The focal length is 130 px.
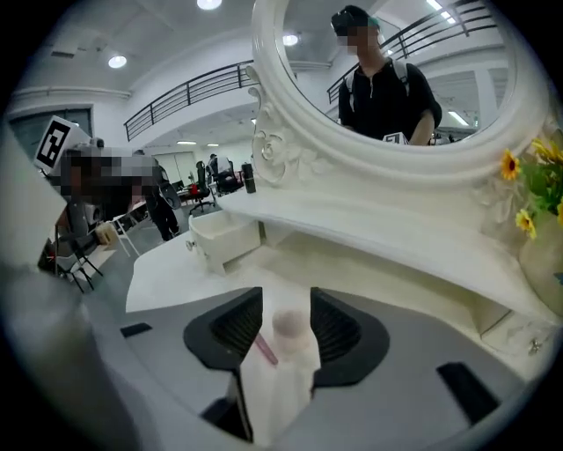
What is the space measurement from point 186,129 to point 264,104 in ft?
14.97

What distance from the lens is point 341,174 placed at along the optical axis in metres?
0.21

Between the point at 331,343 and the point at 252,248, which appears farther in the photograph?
the point at 252,248

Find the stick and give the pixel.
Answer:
(267, 349)

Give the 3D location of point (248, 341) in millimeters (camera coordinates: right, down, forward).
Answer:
(-27, 86, 78)

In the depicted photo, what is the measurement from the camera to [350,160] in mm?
184

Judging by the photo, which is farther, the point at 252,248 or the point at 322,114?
the point at 252,248

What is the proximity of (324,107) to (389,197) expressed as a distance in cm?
168.3

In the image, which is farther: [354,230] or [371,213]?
[371,213]

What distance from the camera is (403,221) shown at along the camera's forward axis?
0.14 meters

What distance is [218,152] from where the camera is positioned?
4059 millimetres

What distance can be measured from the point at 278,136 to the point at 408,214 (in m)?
0.28

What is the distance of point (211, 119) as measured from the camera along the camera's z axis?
281.1cm

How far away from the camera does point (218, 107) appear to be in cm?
249.3

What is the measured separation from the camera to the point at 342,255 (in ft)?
0.76

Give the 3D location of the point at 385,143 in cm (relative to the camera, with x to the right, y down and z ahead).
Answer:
(14.3, -11.6, 14.7)

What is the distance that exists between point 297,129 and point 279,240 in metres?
0.22

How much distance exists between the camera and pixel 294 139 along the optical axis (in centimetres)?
24.3
